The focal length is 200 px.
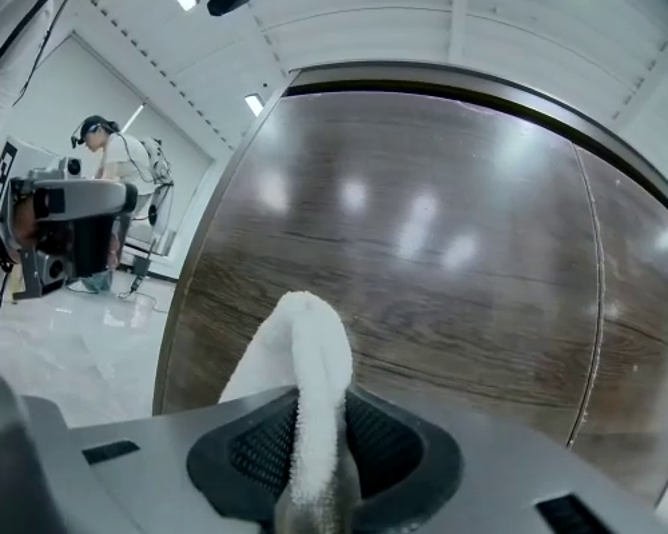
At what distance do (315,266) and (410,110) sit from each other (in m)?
0.192

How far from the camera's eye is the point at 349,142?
0.586ft

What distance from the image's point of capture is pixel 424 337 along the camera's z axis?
0.382 feet

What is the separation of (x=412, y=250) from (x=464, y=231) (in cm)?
4.1

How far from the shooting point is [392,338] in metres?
0.121

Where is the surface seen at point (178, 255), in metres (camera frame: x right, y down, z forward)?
(-3.146, -0.271, 3.471)

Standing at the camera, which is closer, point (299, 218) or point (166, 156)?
point (299, 218)

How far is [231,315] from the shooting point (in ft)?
0.500

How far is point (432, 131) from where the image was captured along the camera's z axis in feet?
0.531

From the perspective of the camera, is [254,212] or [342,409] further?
[254,212]

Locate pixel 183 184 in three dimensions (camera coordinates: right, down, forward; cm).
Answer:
(-297.2, -168.7, 332.6)

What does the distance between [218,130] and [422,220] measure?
4664mm

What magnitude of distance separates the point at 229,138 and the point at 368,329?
4726 millimetres

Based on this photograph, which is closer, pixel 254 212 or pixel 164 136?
pixel 254 212

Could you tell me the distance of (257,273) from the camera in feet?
0.517

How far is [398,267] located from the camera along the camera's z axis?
13.3 centimetres

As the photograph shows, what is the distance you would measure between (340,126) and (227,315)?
214mm

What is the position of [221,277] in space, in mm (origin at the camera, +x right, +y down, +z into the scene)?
(-101, 8, 166)

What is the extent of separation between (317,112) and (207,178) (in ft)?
15.261

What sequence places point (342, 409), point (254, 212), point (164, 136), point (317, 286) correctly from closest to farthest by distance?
1. point (342, 409)
2. point (317, 286)
3. point (254, 212)
4. point (164, 136)

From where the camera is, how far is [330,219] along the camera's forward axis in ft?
0.508

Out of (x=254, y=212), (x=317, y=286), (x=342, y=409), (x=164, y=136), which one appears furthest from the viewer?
(x=164, y=136)

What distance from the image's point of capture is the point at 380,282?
13.3 cm
